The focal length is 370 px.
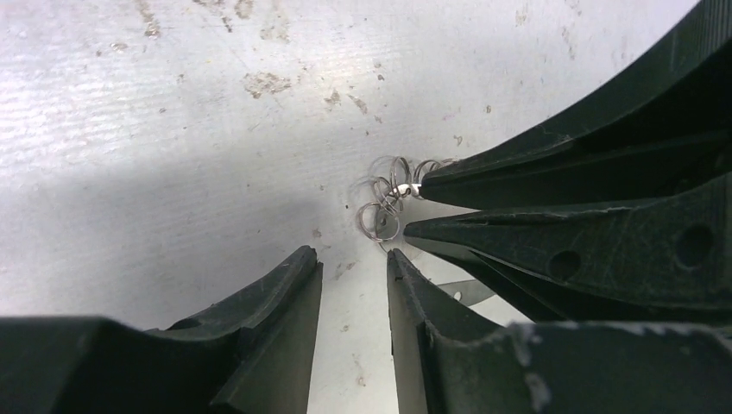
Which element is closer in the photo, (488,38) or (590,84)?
(488,38)

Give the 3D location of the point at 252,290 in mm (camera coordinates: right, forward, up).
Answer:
(-29, 96, -20)

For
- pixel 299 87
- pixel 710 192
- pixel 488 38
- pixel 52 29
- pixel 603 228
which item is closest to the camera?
pixel 710 192

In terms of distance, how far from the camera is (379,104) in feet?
0.669

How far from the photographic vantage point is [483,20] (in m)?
0.246

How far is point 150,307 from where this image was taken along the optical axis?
0.489 ft

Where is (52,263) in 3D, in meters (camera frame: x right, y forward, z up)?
(-0.110, 0.130, -0.018)

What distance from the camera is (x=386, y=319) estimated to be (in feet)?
0.727

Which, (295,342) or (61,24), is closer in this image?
(295,342)

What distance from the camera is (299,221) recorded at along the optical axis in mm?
183

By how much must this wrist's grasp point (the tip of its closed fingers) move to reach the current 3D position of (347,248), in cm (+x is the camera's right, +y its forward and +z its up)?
(-0.4, 5.1, -0.3)

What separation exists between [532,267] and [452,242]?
0.036 metres

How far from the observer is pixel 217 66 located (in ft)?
0.508

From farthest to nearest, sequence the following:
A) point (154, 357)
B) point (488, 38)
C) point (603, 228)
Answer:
point (488, 38), point (603, 228), point (154, 357)

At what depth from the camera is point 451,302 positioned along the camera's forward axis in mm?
90

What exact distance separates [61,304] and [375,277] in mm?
141

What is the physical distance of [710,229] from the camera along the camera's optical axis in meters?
0.063

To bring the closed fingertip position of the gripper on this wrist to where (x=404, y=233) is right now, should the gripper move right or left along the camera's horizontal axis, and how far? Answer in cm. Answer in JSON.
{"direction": "right", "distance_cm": 2.3}

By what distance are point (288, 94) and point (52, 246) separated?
0.109m

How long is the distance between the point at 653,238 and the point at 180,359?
8.7 centimetres

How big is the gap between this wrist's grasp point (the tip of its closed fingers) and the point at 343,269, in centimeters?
5.4

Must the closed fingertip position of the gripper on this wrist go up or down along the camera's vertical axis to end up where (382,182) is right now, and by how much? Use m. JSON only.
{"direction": "up", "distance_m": 0.033}

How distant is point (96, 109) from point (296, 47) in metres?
0.086

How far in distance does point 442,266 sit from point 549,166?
0.135 metres

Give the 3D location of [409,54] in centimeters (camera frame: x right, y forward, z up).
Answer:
(2.6, 21.3, 9.0)

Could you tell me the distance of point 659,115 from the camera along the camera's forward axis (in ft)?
0.298
